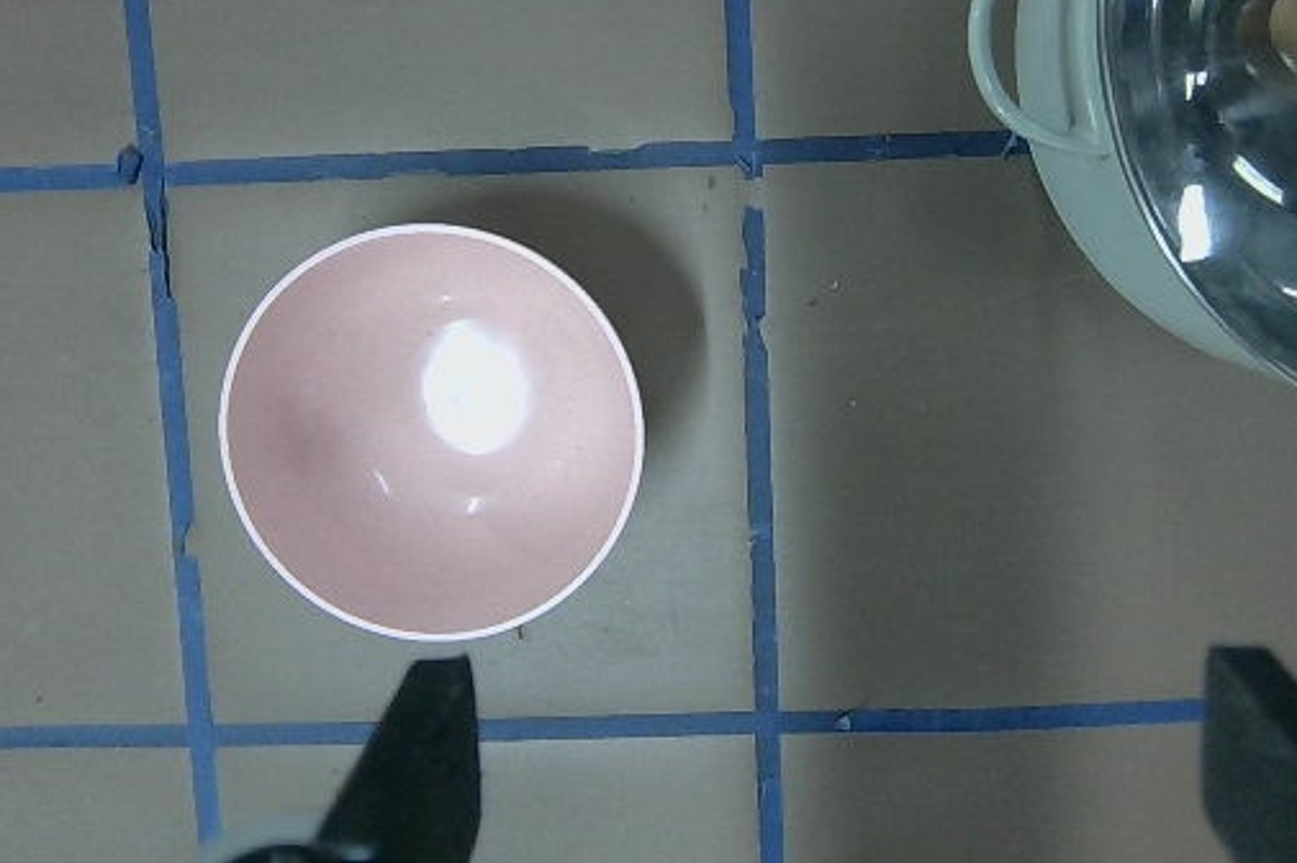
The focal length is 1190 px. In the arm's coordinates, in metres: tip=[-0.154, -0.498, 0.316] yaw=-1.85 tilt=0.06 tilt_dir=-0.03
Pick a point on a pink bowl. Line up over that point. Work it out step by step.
Pink bowl: at (432, 432)
Going straight down, the gripper lands at: (788, 356)
Gap right in the image: about -0.142 m
Gap up in the image: about -0.026 m
Image right, in the arm's axes = (cos(yaw), sin(yaw)) = (cos(-1.85), sin(-1.85)) = (-0.276, -0.961)
Image up, in the arm's axes = (-sin(yaw), cos(yaw)) = (0.961, -0.276)
Move = gap right * image right + gap up * image up = -0.142 * (-0.276, -0.961) + (-0.026) * (0.961, -0.276) = (0.014, 0.144) m
New position = tip + move = (-0.154, -0.498) + (0.014, 0.144) = (-0.140, -0.354) m
Length of the move = sqrt(0.014^2 + 0.144^2) = 0.145 m
Lined up before moving (within 0.02 m)? 0.145 >= 0.02, so no
